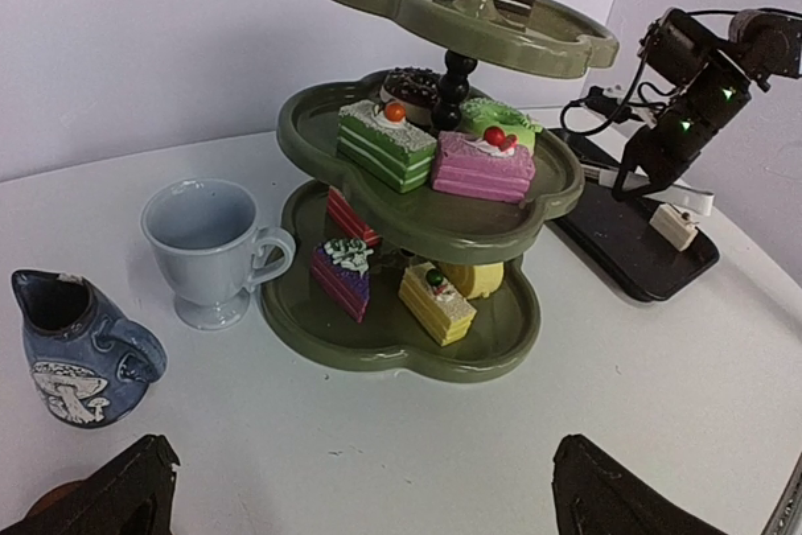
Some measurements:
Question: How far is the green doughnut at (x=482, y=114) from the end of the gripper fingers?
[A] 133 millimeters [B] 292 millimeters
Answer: [B] 292 millimeters

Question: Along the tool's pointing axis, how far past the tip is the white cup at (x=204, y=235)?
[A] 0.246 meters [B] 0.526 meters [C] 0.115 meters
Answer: [A] 0.246 meters

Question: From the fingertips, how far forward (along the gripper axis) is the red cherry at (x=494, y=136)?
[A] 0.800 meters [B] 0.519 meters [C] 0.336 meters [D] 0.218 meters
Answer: [D] 0.218 meters

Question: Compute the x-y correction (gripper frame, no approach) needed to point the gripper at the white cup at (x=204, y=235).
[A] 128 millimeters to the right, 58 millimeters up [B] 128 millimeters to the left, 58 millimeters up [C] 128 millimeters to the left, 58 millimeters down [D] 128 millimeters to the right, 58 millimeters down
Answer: [C] 128 millimeters to the left, 58 millimeters down

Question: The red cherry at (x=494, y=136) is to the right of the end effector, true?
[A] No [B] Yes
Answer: [B] Yes

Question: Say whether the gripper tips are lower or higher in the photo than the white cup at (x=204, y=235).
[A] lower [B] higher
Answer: [A] lower

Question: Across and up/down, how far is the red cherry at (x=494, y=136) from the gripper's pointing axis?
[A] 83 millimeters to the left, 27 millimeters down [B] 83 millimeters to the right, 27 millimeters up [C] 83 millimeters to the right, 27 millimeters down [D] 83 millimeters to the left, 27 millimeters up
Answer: [B] 83 millimeters to the right, 27 millimeters up

